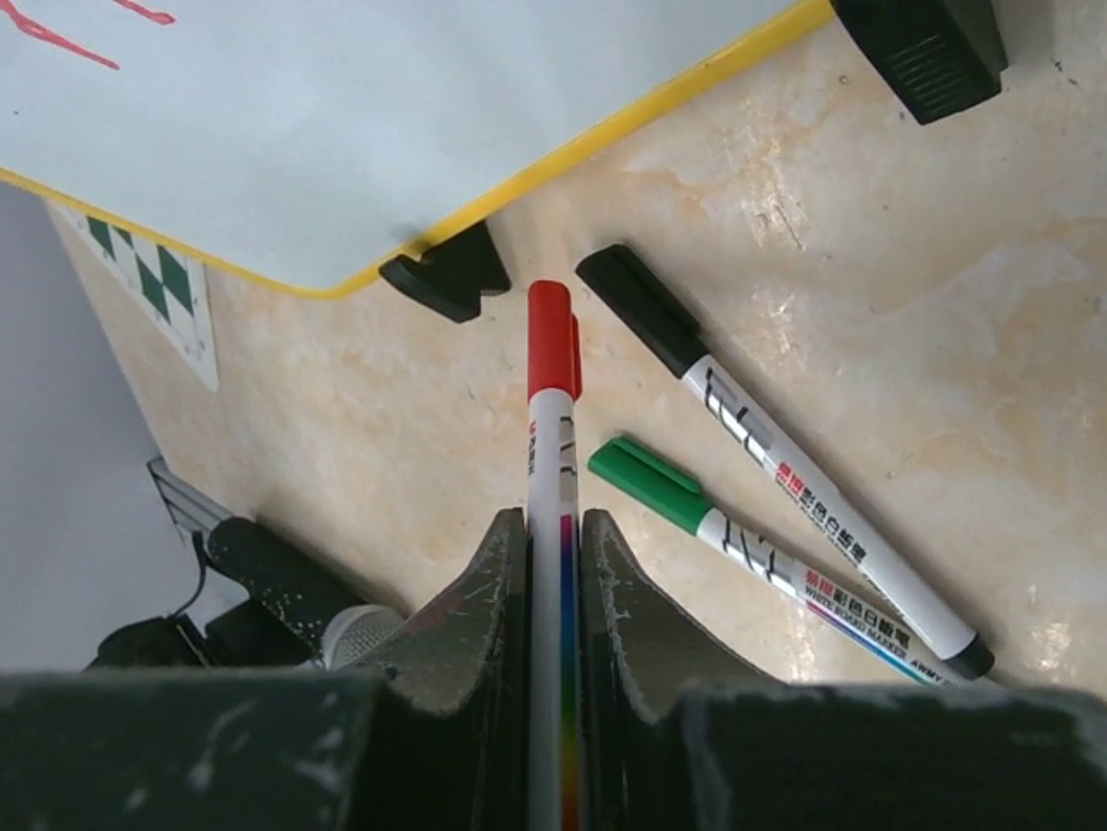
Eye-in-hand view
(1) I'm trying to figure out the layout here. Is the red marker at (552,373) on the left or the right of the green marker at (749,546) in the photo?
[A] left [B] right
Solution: A
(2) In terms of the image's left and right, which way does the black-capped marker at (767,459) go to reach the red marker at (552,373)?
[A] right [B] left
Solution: B
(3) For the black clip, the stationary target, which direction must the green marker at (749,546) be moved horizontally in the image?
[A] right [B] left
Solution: B
